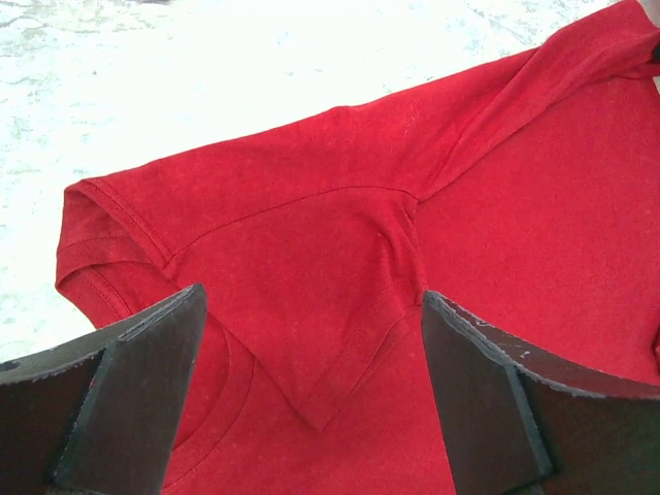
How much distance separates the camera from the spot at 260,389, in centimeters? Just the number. 31.3
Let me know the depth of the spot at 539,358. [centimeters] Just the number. 8.4
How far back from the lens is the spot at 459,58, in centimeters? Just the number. 41.2
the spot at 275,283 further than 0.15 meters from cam Yes.
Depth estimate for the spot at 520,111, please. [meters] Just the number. 0.415
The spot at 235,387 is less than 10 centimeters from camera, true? No.
